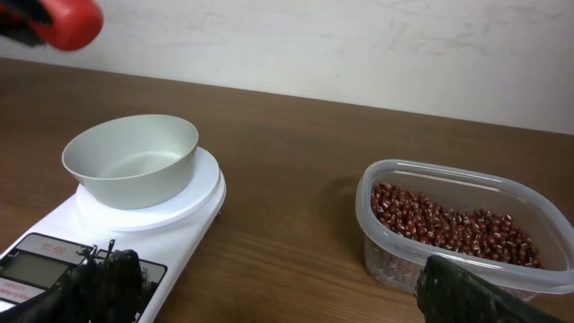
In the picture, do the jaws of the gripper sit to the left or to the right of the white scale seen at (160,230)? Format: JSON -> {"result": "right"}
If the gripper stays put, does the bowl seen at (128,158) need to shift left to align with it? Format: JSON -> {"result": false}
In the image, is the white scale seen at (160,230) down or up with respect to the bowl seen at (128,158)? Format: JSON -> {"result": "down"}
